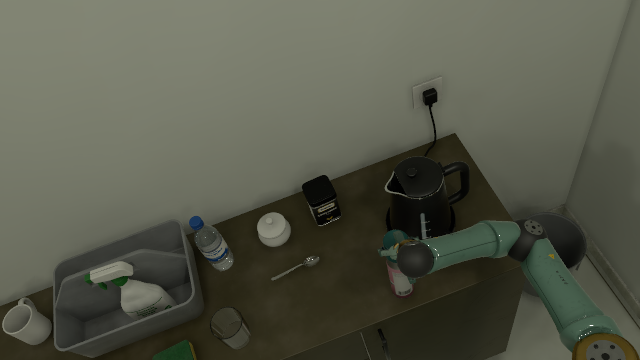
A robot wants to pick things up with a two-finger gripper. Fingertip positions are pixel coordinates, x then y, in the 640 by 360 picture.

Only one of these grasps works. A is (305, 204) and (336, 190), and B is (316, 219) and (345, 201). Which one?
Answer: A

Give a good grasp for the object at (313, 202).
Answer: [[305, 202], [336, 189]]

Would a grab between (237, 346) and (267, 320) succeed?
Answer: No

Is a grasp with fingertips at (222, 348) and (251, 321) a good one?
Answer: Yes

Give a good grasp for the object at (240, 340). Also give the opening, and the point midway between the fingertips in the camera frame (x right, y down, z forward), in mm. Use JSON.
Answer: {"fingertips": [[226, 349], [250, 320]], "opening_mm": 88, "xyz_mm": [-194, 368, 1296]}

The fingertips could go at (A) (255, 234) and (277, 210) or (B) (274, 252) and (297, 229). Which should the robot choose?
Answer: A

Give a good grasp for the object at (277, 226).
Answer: [[257, 235], [287, 219]]

